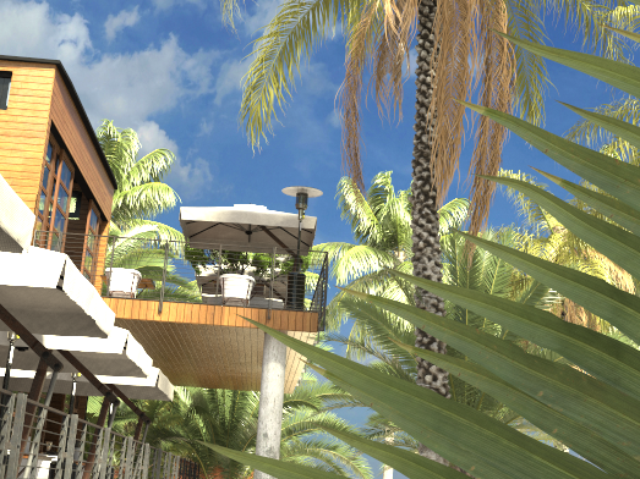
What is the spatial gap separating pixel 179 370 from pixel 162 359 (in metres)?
2.11

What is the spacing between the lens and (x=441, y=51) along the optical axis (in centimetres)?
1373

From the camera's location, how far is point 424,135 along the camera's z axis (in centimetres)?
1457

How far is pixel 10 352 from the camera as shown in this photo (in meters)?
9.22

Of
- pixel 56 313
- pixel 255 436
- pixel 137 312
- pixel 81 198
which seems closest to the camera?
pixel 56 313

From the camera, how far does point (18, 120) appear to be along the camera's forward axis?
17491 millimetres

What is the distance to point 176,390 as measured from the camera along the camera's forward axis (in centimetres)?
3080

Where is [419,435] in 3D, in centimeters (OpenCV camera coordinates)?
(5, 10, 55)

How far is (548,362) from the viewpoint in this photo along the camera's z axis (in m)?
0.47

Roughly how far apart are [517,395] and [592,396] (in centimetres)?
7

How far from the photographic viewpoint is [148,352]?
847 inches

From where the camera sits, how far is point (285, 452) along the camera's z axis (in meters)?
30.5

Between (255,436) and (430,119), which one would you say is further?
(255,436)

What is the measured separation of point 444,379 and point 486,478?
13750 millimetres

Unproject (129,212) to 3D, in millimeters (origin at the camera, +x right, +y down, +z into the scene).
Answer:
(-7681, -1117, 43595)

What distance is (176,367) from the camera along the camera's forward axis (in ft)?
78.6

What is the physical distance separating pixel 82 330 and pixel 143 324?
28.9 ft

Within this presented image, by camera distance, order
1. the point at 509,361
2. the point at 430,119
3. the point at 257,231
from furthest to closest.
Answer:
the point at 257,231, the point at 430,119, the point at 509,361

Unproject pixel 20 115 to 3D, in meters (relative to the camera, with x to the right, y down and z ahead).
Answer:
(-4.88, -2.02, 17.52)

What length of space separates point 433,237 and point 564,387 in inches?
548

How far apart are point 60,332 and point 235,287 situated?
32.6 feet

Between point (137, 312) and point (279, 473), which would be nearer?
point (279, 473)

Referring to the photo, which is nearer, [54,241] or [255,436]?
[54,241]
